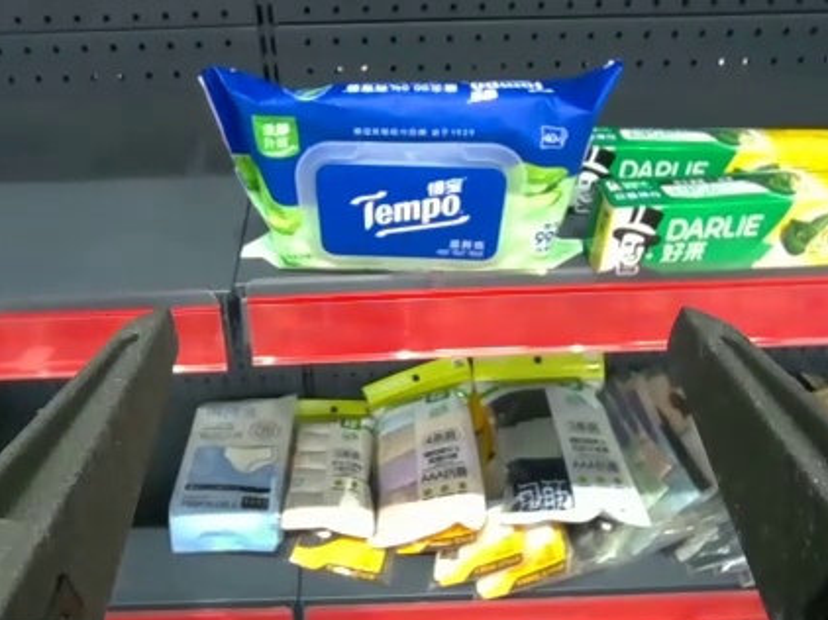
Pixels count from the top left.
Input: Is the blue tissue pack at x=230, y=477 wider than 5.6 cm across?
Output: Yes
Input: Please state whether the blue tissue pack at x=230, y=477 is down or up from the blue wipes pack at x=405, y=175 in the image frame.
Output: Down
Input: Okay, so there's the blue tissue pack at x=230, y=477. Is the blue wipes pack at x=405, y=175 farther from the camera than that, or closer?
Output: Closer
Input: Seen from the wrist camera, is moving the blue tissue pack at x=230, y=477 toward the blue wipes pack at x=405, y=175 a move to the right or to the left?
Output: Right
